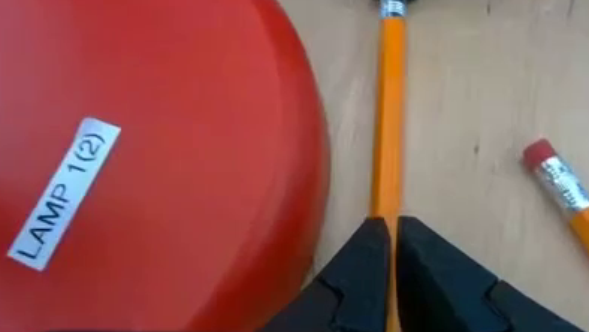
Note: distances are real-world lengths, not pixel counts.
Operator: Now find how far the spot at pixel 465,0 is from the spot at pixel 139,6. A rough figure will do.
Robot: approx 9 cm
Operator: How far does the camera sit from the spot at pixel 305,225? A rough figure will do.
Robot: Its depth is about 11 cm.
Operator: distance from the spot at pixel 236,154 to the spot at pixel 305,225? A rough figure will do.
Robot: I get 2 cm.
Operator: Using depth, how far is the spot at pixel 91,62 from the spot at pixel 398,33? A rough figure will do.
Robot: I get 8 cm.
